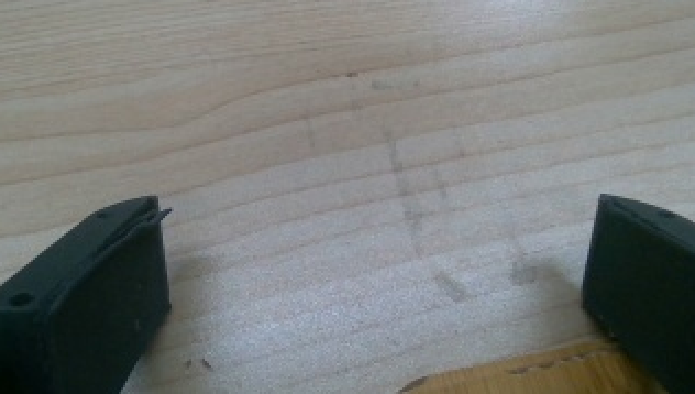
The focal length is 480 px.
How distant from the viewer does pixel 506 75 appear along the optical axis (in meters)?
0.129

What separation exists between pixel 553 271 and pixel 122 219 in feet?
0.284

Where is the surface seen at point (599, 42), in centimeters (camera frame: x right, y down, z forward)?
(7.0, -4.3, 13.5)

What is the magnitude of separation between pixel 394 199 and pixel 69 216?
7.5 centimetres

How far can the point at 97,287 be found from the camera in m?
0.065

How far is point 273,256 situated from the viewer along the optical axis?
103 mm

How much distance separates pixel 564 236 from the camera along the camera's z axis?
108 millimetres

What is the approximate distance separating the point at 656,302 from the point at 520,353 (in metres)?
0.030

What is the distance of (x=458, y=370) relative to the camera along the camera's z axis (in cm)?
9.0

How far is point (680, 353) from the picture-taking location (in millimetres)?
70

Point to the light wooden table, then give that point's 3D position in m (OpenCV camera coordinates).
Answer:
(320,93), at (-0.007, -0.027, 0.124)

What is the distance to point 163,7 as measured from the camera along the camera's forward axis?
0.447ft

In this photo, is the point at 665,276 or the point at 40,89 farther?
the point at 40,89

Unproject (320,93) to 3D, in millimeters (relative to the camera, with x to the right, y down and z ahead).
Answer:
(-7, -27, 124)

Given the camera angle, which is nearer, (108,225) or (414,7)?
(108,225)

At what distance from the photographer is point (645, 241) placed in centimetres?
7.5

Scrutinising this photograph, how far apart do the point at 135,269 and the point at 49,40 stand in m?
0.092

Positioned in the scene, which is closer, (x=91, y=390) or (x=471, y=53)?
(x=91, y=390)
